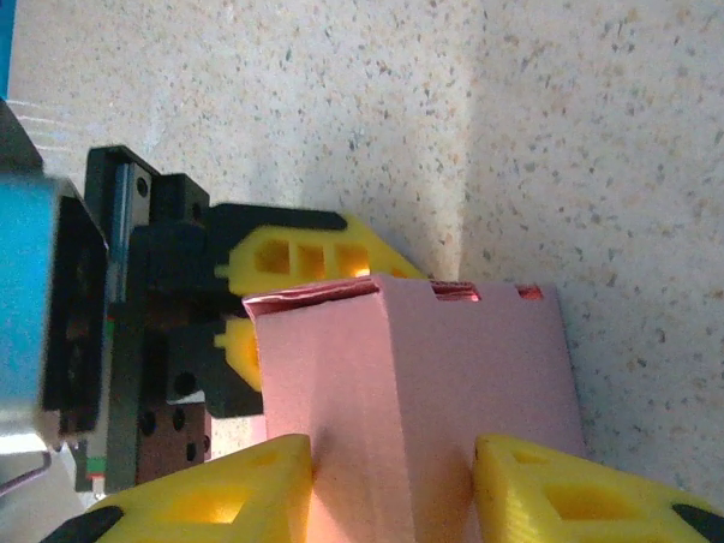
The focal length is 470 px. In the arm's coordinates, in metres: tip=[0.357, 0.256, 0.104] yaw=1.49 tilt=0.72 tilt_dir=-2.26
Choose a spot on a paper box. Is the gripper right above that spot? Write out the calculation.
Paper box: at (408, 375)
Going straight down, the gripper lands at: (392, 458)
Error right in the picture ≈ 0.006 m
Error up in the picture ≈ 0.018 m
Picture right, in the arm's axes = (cos(yaw), sin(yaw)) = (cos(1.49), sin(1.49)) = (0.081, 0.997)
Picture up, in the arm's axes = (-sin(yaw), cos(yaw)) = (-0.997, 0.081)
Move = error right * picture right + error up * picture up = 0.006 * (0.081, 0.997) + 0.018 * (-0.997, 0.081) = (-0.017, 0.007) m
New position = tip + move = (0.357, 0.256) + (-0.017, 0.007) = (0.340, 0.263) m
Length of the move = sqrt((-0.017)^2 + 0.007^2) = 0.018 m
Lined up (within 0.02 m)? 0.018 < 0.02, so yes
